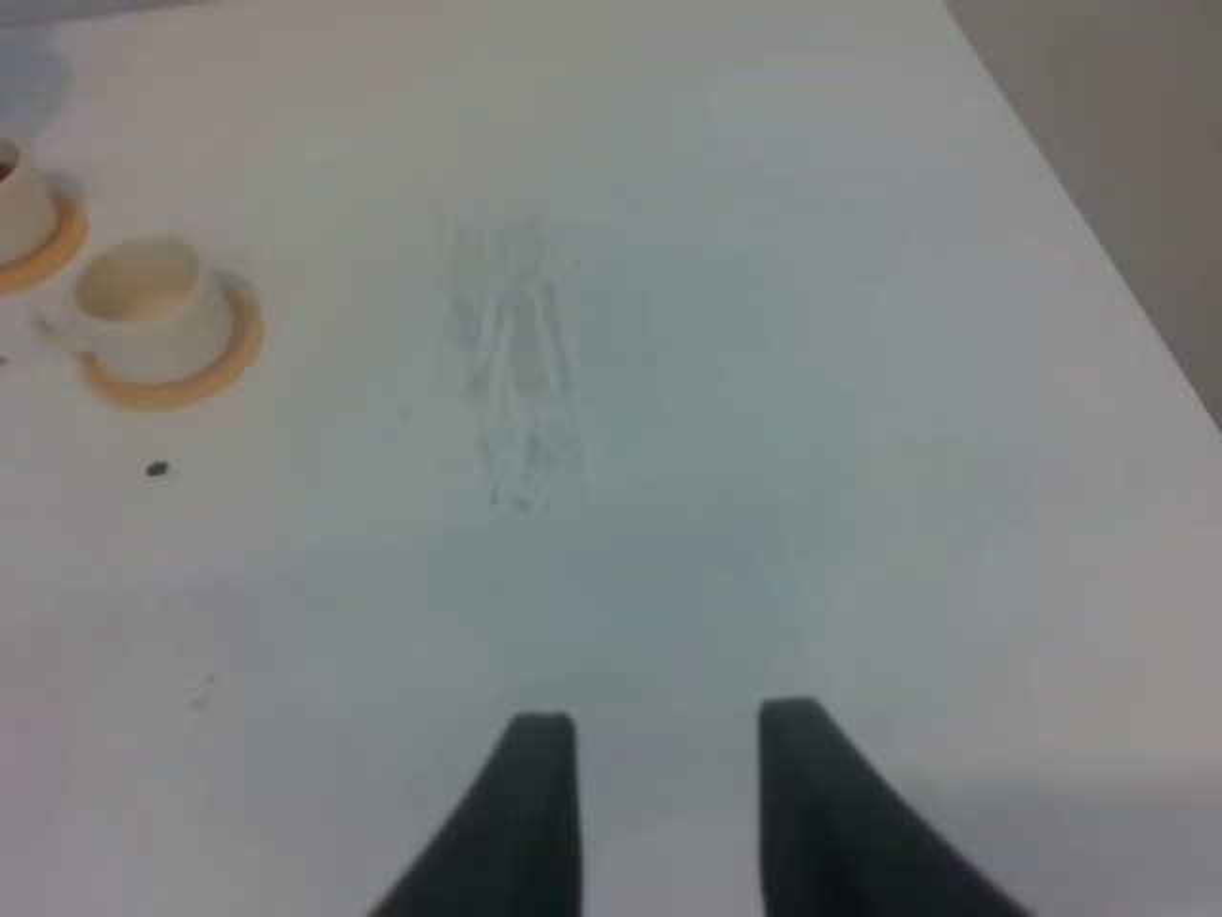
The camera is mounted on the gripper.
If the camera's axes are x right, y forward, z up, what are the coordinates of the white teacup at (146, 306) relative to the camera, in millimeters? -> (-192, 484, 66)
